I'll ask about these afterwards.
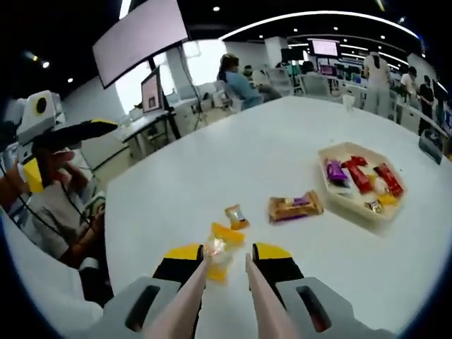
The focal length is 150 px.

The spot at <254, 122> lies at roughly 54 centimeters from the camera.
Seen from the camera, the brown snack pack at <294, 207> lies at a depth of 19 centimeters.
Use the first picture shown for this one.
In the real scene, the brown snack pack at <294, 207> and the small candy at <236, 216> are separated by 9 centimeters, point to point.
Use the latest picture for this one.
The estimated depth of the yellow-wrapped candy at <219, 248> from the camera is 17 centimeters.
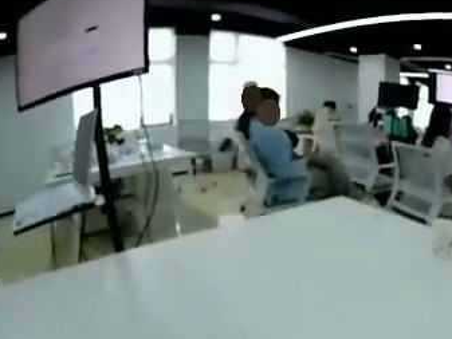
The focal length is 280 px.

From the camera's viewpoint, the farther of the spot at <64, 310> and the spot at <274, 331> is the spot at <64, 310>.
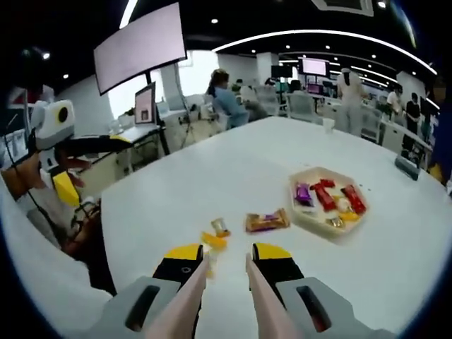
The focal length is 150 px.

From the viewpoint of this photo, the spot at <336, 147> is 53 centimeters away.
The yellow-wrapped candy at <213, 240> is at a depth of 24 centimeters.
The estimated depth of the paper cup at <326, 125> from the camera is 65 centimeters.
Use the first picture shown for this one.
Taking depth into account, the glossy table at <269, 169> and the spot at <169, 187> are 22 centimeters apart.
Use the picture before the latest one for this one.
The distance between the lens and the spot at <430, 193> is 156 centimeters.
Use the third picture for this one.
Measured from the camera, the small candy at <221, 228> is 27 centimeters away.
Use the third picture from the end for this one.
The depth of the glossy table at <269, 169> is 30 centimeters.
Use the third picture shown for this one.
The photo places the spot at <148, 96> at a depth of 64 centimeters.
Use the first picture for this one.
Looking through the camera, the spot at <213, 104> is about 447 centimeters away.
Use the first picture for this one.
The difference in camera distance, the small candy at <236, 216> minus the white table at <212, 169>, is -12 centimeters.
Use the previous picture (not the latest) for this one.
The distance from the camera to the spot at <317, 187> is 195 centimeters.
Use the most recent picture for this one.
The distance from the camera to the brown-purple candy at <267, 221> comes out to 26 centimeters.
